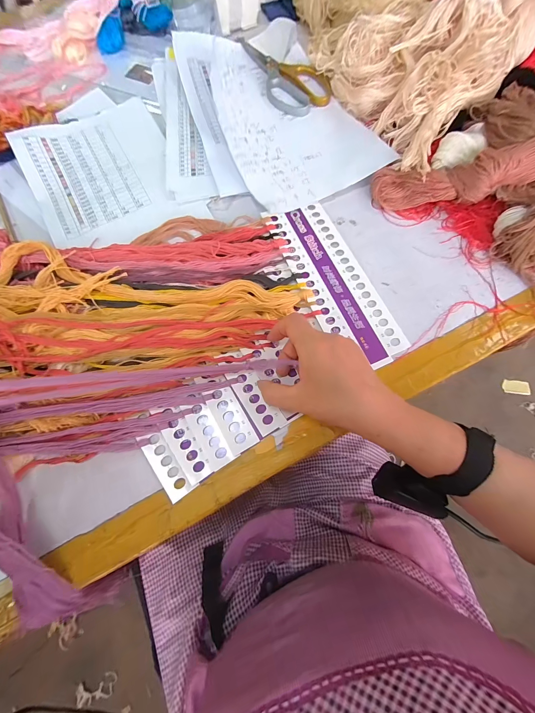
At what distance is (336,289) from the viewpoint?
1.144 feet

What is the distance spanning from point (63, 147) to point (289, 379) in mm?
492

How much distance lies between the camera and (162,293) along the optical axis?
1.085ft

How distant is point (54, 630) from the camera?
0.769 metres

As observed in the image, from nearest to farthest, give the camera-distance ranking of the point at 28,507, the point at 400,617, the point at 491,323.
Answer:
1. the point at 400,617
2. the point at 28,507
3. the point at 491,323

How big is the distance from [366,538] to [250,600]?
16.6cm

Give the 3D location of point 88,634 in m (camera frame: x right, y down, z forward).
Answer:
(-0.490, 0.760, 0.782)

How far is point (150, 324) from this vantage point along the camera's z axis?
31.6 centimetres

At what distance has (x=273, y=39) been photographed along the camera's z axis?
0.492 metres

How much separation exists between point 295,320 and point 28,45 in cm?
73.1

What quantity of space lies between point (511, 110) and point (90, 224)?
543 mm

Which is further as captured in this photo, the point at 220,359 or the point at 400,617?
the point at 220,359

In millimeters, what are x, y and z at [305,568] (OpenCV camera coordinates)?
(46, 259, 350)

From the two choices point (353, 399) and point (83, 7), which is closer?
point (353, 399)

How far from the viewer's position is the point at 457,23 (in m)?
0.365

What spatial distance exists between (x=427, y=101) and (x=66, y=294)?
50.8 centimetres

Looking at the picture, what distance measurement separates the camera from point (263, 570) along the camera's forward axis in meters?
0.359

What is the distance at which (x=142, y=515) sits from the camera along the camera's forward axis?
0.286 meters

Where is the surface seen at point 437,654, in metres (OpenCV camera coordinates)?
(0.104, 0.183, 0.176)

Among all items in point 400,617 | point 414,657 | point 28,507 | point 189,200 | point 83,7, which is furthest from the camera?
point 83,7

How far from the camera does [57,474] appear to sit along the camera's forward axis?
0.986ft

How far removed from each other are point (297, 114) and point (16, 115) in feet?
1.450

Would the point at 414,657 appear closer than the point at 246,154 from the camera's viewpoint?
Yes
